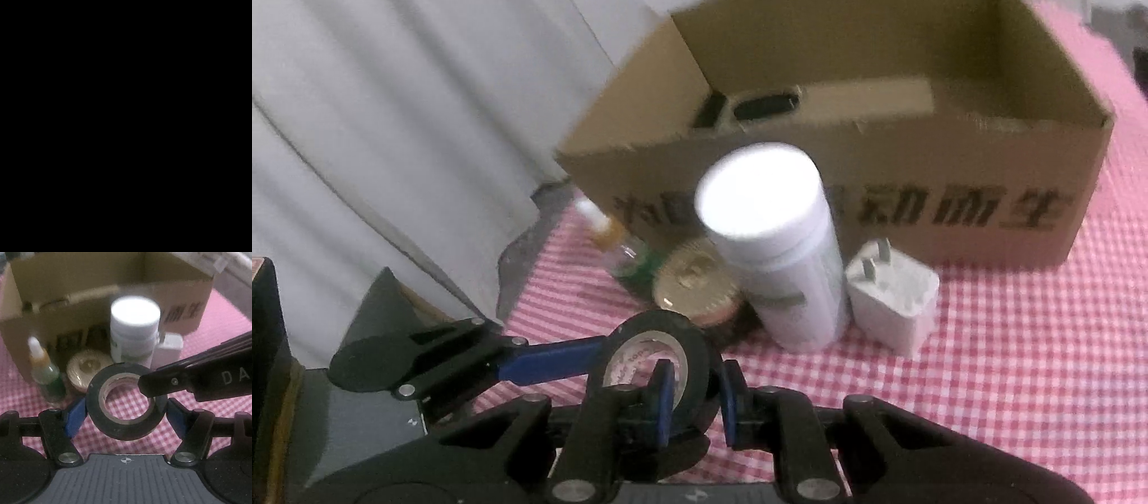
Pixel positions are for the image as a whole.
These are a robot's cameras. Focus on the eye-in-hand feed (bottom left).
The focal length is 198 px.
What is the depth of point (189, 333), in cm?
34.4
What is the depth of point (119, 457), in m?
0.06
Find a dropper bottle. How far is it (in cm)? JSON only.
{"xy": [45, 376], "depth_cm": 20.1}
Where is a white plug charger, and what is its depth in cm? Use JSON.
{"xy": [166, 351], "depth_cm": 25.7}
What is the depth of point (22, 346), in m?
0.21
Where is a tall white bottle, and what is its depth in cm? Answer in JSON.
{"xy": [134, 329], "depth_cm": 18.8}
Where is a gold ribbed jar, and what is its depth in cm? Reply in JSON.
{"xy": [87, 370], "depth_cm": 22.5}
